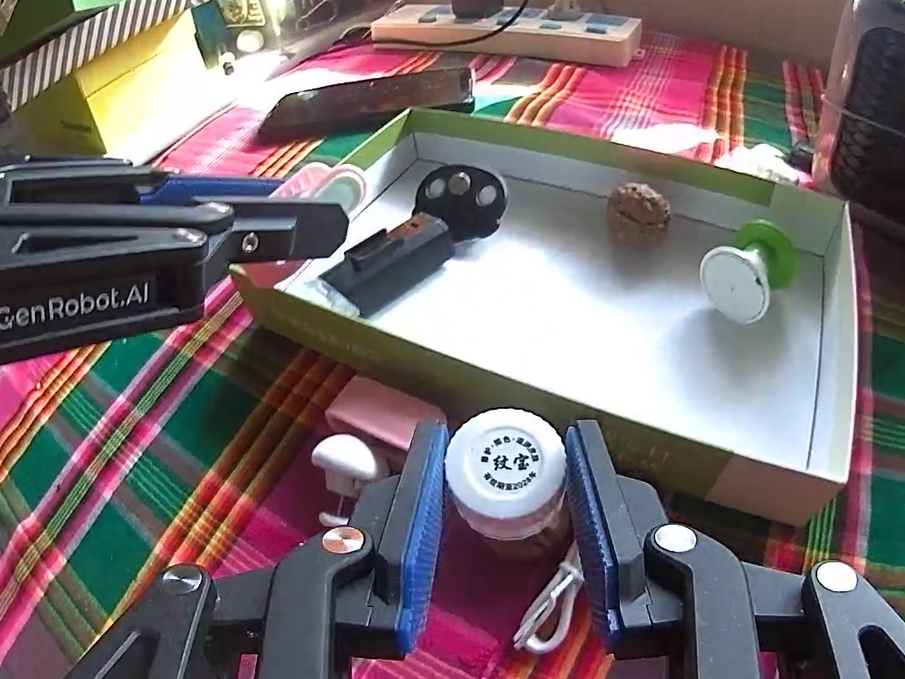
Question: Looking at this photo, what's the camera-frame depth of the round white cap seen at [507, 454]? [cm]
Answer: Somewhere near 11.4 cm.

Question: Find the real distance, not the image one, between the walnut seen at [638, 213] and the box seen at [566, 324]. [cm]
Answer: 6.1 cm

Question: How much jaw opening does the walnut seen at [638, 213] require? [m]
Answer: 0.029 m wide.

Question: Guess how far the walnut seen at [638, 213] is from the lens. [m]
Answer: It's 0.234 m away.

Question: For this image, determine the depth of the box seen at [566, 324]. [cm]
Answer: Depth: 22.3 cm.

